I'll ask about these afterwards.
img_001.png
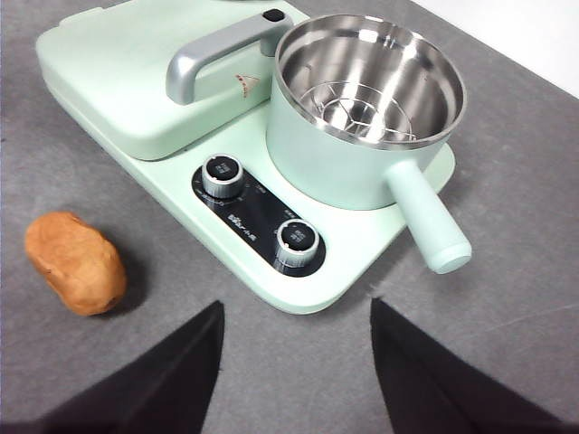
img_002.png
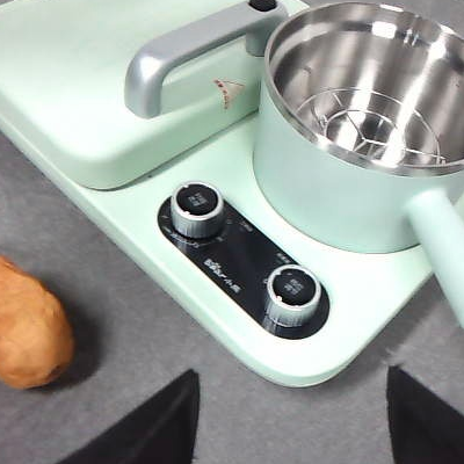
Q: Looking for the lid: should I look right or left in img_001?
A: left
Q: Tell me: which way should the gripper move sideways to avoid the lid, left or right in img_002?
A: right
